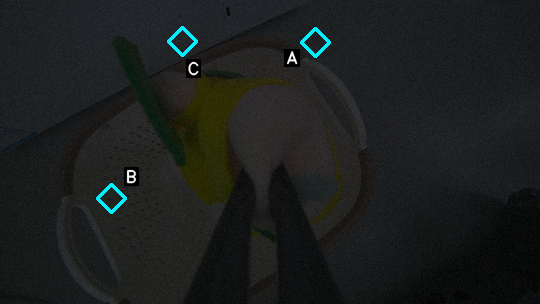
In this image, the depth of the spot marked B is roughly 24.9 cm.
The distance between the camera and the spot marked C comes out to 31.7 cm.
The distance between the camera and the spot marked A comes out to 40.5 cm.
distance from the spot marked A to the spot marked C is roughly 24.6 cm
